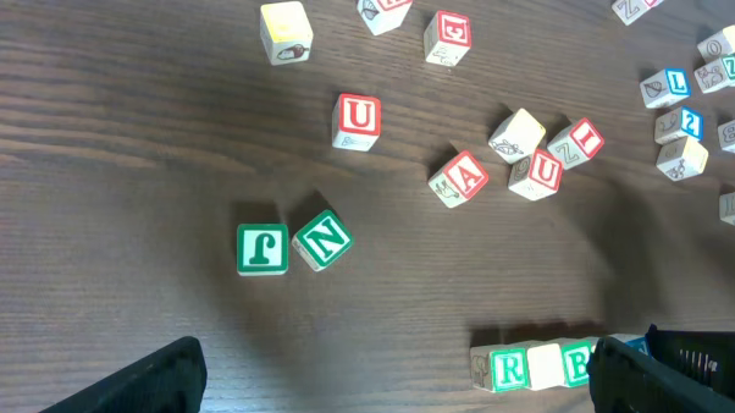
- With depth held fixed, what translation aligns the gripper with the red-lettered cube @ column 357, row 120? Give it in inches. Answer in a sentence.
- To point right at the red-lettered cube @ column 357, row 120, I need to shift 1.0 inches left and 0.4 inches up.
- Left or right of the claw is the green block @ column 261, row 238? Answer in a sentence.
- The green block @ column 261, row 238 is positioned to the gripper's left.
- Along the approach axis, how far is the green block @ column 261, row 238 ahead of the jaws? Give it in inches. Answer in a sentence.
- Looking down the gripper's axis, the fingertips are behind the green block @ column 261, row 238 by 5.8 inches.
- How much farther forward along the approach axis is the red-lettered cube @ column 357, row 120 than the fingertips? Give it in inches. Answer in a sentence.
- In the gripper's forward direction, the gap from the tips to the red-lettered cube @ column 357, row 120 measures 8.6 inches.
